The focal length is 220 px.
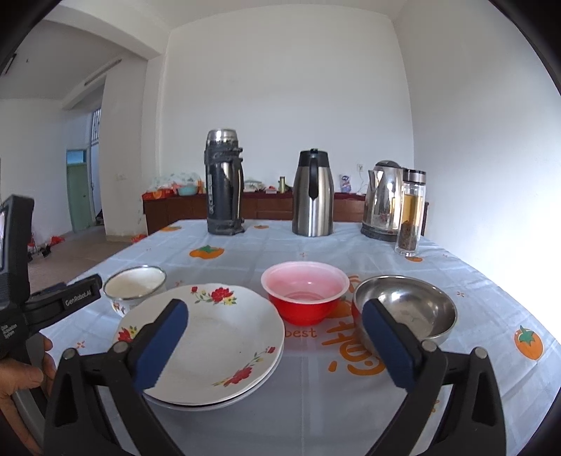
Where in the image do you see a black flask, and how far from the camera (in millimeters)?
(224,182), 614 millimeters

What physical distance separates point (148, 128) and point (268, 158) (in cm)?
194.8

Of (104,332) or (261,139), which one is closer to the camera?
(104,332)

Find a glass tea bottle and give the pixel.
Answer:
(411, 214)

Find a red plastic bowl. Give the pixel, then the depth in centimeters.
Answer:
(305,291), 31.5 centimeters

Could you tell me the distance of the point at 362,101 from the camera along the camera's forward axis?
216.9cm

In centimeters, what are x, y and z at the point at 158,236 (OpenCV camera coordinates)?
(-38.9, -1.3, 65.1)

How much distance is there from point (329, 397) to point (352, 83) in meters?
3.083

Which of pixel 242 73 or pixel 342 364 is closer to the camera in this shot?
pixel 342 364

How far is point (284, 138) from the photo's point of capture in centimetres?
245.3

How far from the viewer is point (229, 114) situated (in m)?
2.432

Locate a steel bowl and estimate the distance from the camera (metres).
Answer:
[407,309], 0.221 metres

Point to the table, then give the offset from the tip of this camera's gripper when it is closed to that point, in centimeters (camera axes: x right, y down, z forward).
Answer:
[316,386], offset (3.8, 10.2, 3.8)

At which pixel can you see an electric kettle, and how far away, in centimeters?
(384, 200), 59.2 centimeters

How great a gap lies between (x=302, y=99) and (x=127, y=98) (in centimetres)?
291.4

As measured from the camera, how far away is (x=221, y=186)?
24.24 inches

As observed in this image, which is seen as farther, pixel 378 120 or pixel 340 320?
pixel 378 120

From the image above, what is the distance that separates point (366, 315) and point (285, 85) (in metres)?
2.951

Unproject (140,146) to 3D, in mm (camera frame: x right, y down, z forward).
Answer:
(-2079, -1444, 2627)

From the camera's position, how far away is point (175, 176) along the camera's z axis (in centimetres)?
257.7

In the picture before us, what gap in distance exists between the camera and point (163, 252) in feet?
1.673

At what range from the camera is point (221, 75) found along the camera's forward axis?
2267mm

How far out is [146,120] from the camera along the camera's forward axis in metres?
2.491
